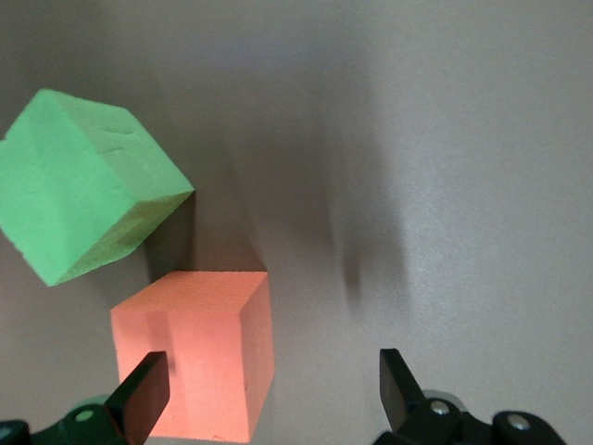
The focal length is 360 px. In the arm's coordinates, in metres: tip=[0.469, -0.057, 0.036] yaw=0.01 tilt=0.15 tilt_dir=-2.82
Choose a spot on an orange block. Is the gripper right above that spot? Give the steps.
Orange block: pixel (208, 319)
Where the gripper would land: (289, 317)
Error right in the image ≈ -0.024 m
Error up in the image ≈ 0.023 m
Image right, in the arm's axes = (cos(yaw), sin(yaw)) = (cos(0.01), sin(0.01)) = (1.000, 0.010)
Image up, in the arm's axes = (-sin(yaw), cos(yaw)) = (-0.010, 1.000)
Move = error right · image right + error up · image up = -0.024 · (1.000, 0.010) + 0.023 · (-0.010, 1.000) = (-0.024, 0.023) m
New position = tip + move = (0.469, -0.057) + (-0.024, 0.023) = (0.445, -0.034) m
Length of the move = √((-0.024)² + 0.023²) = 0.033 m
Lined up (within 0.02 m)? 0.033 ≥ 0.02, so no
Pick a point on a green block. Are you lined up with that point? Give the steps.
Green block: pixel (89, 184)
Where the gripper would land: (289, 317)
Error right in the image ≈ -0.071 m
Error up in the image ≈ 0.079 m
Image right, in the arm's axes = (cos(yaw), sin(yaw)) = (cos(0.01), sin(0.01)) = (1.000, 0.010)
Image up, in the arm's axes = (-sin(yaw), cos(yaw)) = (-0.010, 1.000)
Move = error right · image right + error up · image up = -0.071 · (1.000, 0.010) + 0.079 · (-0.010, 1.000) = (-0.072, 0.078) m
New position = tip + move = (0.469, -0.057) + (-0.072, 0.078) = (0.397, 0.021) m
Length of the move = √((-0.072)² + 0.078²) = 0.106 m
Lined up (within 0.02 m)? 0.106 ≥ 0.02, so no
